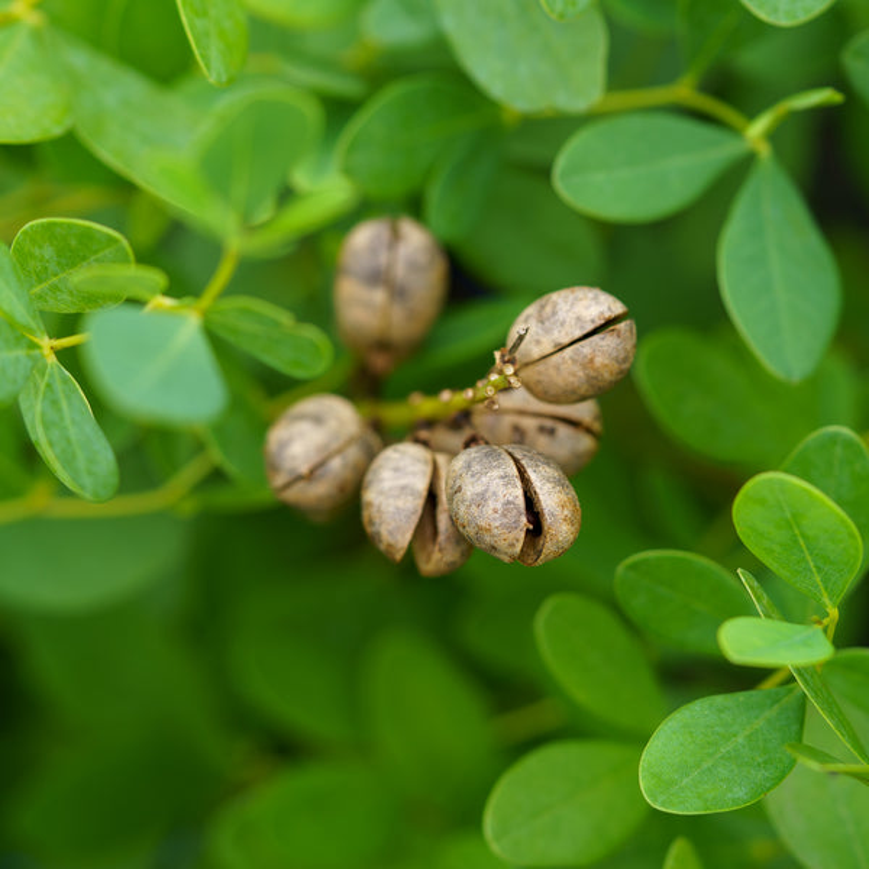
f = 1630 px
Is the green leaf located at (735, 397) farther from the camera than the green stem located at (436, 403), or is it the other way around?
the green leaf
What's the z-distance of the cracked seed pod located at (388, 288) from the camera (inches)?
8.8 inches
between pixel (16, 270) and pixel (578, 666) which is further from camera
pixel (578, 666)
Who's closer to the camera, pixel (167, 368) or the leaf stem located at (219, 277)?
pixel (167, 368)
